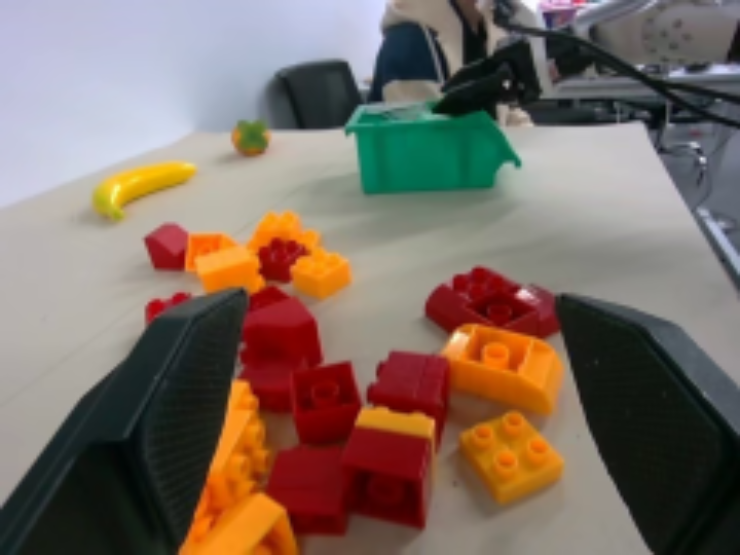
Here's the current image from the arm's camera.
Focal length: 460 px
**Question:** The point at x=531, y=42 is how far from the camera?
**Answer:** 38.5 centimetres.

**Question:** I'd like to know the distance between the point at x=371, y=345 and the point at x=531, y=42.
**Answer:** 29.9 centimetres.

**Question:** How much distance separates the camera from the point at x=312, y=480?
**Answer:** 17.4 centimetres.

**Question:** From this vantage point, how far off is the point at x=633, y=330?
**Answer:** 7.4 centimetres.

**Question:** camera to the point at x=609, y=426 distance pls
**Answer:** 8.0 centimetres.

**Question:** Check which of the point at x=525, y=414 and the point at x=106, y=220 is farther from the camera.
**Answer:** The point at x=106, y=220.

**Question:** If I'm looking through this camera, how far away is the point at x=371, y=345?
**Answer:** 27.7 centimetres.

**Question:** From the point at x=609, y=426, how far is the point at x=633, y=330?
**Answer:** 1.9 centimetres.

